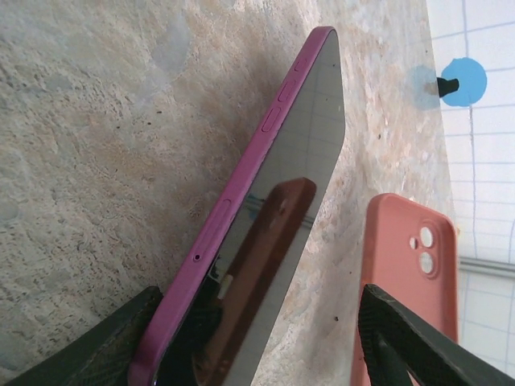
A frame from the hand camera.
(1) If we cropped this photo down to only its right half, would the pink-cased phone at (165, 323) still be in it?
Solution: No
(2) If we keep only the pixel columns to the right of the pink-cased phone at (165, 323)'s center, is the purple phone at (298, 140)'s center kept?
Solution: Yes
(3) If you ran a tape measure from the lens to each object, which of the pink-cased phone at (165, 323) or the purple phone at (298, 140) would give the larger reading?
Solution: The purple phone
(4) If the camera's near clipping plane were pushed steadily outward, which of the purple phone at (298, 140) or the pink-cased phone at (165, 323) would get clipped first?
Solution: The pink-cased phone
